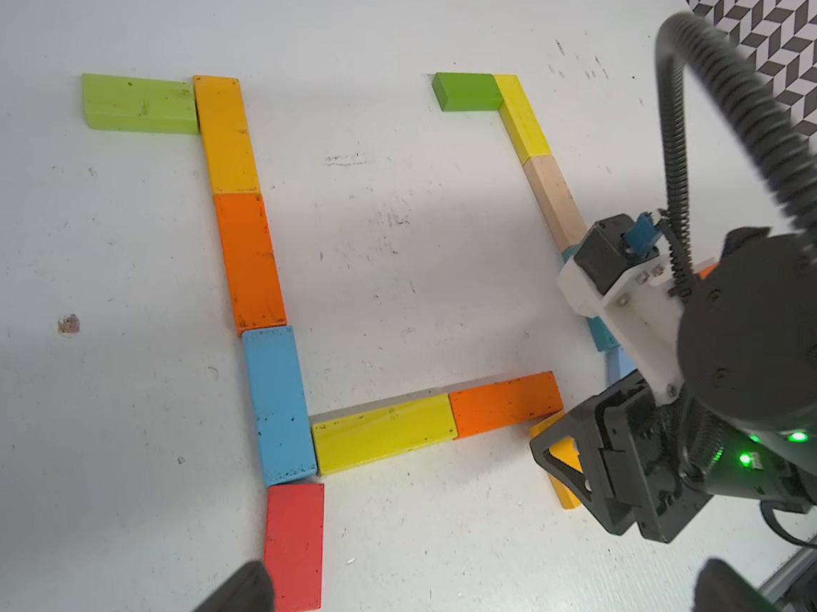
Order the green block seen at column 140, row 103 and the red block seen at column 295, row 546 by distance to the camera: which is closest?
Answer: Should be the red block.
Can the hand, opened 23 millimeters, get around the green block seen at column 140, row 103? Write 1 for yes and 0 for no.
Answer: 0
